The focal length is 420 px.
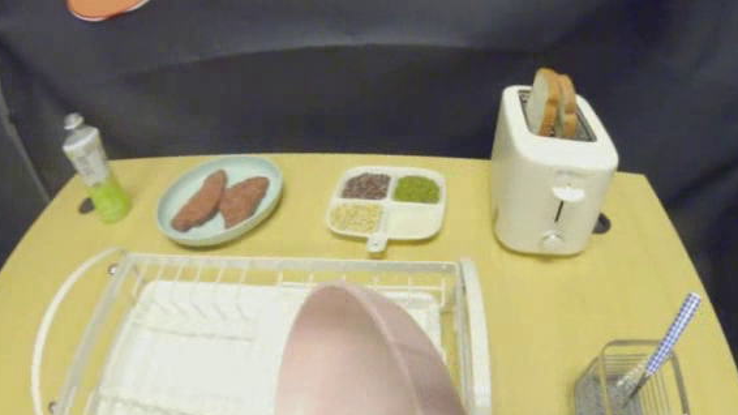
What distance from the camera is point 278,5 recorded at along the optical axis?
25.32 inches

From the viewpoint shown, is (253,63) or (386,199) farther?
(253,63)

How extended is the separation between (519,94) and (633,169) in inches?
15.66

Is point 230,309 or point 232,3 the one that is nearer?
point 230,309

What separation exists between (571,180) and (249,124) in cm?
62.1

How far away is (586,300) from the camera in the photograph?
457 millimetres

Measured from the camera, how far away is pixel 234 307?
472 millimetres

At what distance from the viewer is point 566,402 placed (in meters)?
0.347

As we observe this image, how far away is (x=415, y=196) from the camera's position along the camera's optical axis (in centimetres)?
63.3

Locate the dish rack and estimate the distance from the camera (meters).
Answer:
(163, 368), 0.400 meters

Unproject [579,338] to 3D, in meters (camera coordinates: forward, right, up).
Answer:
(0.411, 0.235, -0.169)

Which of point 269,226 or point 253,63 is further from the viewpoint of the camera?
point 253,63

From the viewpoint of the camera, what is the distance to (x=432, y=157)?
2.534ft

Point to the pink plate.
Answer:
(359, 394)

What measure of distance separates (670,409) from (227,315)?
20.43 inches

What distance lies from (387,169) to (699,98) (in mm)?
639

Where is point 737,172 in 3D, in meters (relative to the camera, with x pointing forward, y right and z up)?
(0.686, 0.821, 0.130)

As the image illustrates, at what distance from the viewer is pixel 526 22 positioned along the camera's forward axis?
613 mm

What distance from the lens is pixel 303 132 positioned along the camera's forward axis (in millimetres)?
811
